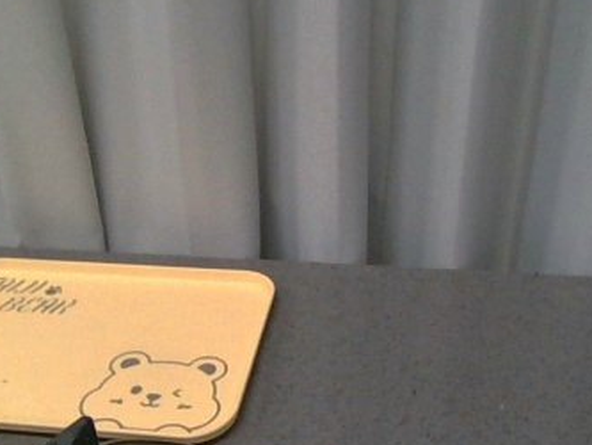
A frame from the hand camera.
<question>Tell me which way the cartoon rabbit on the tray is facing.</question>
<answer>The cartoon animal on the tray is a bear, not a rabbit, and it faces forward.</answer>
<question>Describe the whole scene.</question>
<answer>A yellow-orange tray with rounded corners lies on a dark grey, speckled surface, partly cut off by the left edge of the photo. It is printed with dark lettering and a cartoon bear face. Behind the surface hangs a grey curtain with vertical folds, and a small black pointed shape pokes in at the bottom edge.</answer>
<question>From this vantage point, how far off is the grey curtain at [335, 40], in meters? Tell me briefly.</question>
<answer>0.62 meters or so.</answer>
